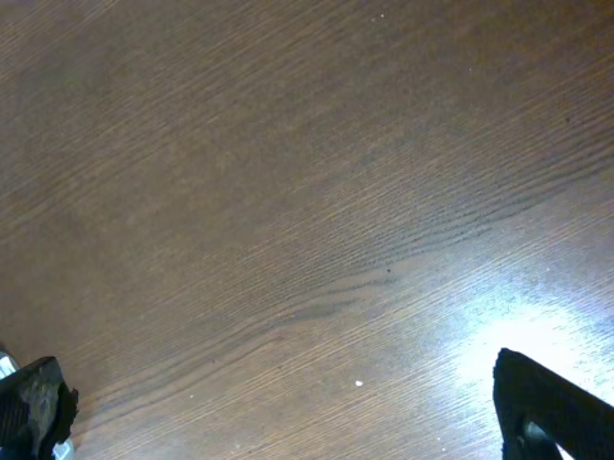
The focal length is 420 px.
Input: distance from camera to the spot at pixel x=0, y=199?
Output: 11.6 in.
Input: So how far away from us is the spot at pixel x=463, y=139 in this picture?
Output: 12.1 in.
Input: If I'm looking through this camera, how far away is the spot at pixel x=583, y=318?
Output: 12.9 in.
Input: How far off is the spot at pixel x=554, y=118 from whoever took this picture?
Output: 12.1 in.
Input: Give me the depth of the spot at pixel x=260, y=392.
Output: 12.7 in.
